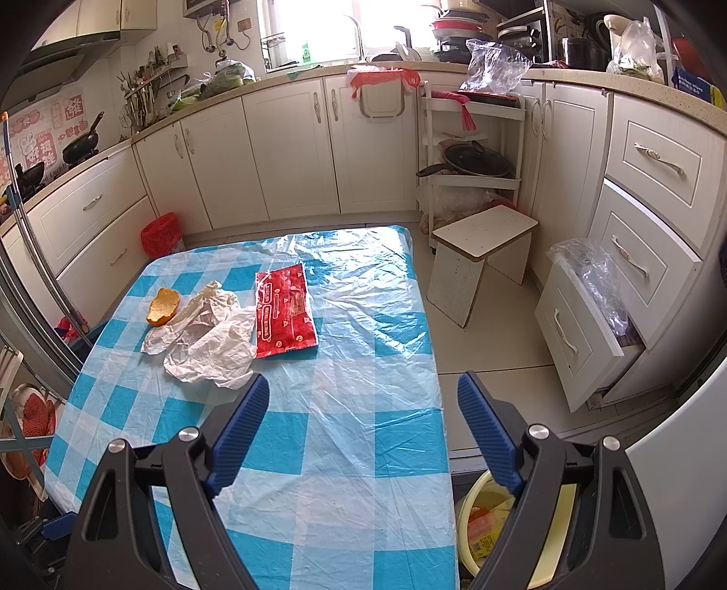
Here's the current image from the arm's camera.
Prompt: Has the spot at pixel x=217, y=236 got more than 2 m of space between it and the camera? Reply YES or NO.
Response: NO

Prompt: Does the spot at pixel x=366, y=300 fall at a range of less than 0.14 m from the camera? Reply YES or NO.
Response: NO

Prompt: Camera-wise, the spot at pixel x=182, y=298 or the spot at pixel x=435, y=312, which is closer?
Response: the spot at pixel x=182, y=298

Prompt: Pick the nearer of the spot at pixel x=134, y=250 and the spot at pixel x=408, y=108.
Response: the spot at pixel x=408, y=108

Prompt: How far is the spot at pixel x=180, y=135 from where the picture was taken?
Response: 0.971 m

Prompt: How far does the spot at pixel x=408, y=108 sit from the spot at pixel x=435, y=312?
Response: 0.814 m

